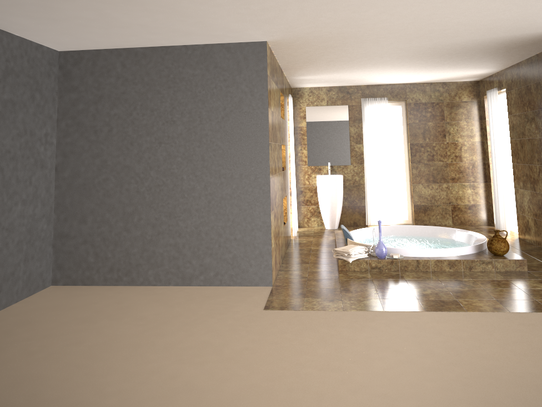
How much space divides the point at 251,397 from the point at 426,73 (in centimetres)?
586

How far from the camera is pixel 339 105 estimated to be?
8557 mm

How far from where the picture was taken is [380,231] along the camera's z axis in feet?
18.4

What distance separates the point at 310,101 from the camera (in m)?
8.61

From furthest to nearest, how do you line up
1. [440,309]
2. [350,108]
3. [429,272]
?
[350,108], [429,272], [440,309]

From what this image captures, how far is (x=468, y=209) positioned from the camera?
27.9 ft

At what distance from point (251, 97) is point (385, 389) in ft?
9.78

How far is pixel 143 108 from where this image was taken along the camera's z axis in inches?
200

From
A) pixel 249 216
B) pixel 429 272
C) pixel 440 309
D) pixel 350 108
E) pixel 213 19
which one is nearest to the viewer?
pixel 213 19

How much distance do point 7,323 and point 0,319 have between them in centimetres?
15

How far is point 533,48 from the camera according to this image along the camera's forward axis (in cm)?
557

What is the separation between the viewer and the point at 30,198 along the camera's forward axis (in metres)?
4.85

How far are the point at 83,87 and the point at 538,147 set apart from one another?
568cm

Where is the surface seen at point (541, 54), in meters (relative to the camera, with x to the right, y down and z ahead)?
(3.42, -1.83, 5.78)

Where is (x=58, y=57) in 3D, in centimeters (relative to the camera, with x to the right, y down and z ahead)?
(-236, -158, 511)

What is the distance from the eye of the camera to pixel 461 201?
852 centimetres

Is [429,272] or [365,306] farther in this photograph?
[429,272]

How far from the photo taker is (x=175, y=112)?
503cm

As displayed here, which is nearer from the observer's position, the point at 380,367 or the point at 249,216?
the point at 380,367

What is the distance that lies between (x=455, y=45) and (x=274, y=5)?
2715 mm

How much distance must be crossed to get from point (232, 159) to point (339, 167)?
158 inches

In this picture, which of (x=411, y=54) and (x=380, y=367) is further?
(x=411, y=54)

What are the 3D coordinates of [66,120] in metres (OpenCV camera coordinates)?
(-2.23, -0.88, 5.18)
